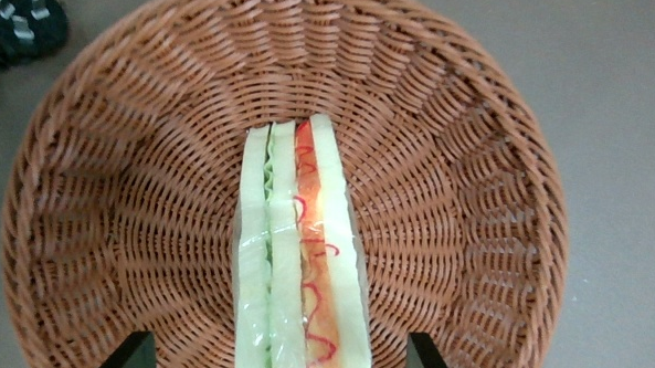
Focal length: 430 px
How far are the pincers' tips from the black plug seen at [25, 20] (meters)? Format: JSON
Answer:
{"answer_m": 0.225}
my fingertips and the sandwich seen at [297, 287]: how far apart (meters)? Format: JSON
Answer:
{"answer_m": 0.021}
